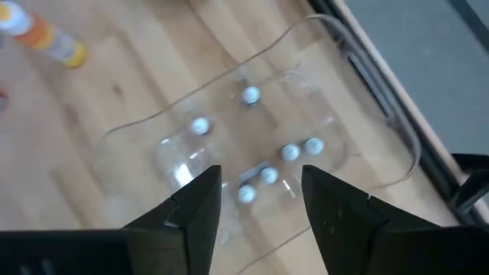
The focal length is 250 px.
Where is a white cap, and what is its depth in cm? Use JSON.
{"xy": [201, 123], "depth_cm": 28.0}
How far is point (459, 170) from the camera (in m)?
0.310
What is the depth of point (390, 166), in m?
0.320
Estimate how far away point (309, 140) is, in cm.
32.0
